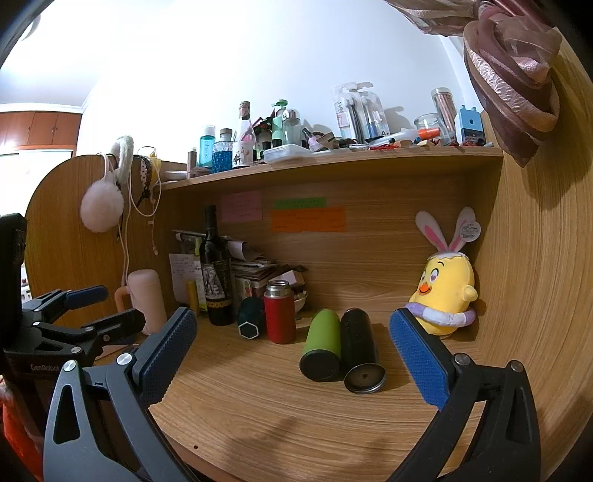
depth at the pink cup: 43 cm
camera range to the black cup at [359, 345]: 33 cm
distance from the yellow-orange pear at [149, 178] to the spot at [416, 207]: not in frame
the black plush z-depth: not in view
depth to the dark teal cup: 46 cm
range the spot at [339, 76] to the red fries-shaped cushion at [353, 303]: can't see any red fries-shaped cushion
